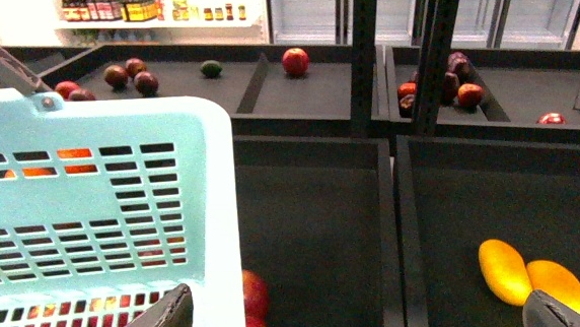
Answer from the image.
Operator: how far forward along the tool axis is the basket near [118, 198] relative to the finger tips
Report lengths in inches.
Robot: 8.9 inches
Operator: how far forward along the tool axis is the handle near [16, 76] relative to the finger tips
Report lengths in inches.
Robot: 7.9 inches
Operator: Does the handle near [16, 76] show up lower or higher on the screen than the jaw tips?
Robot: higher
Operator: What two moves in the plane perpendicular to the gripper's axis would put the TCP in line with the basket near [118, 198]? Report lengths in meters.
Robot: 0.186 meters to the left and 0.093 meters down
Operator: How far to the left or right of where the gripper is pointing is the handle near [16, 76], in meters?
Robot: 0.215 meters to the left
